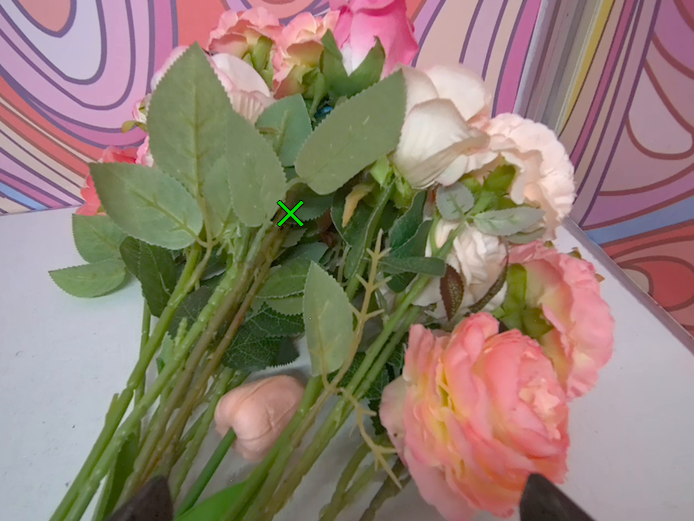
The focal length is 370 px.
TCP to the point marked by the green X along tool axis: 4.6 inches
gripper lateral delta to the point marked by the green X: left: 0.9 inches
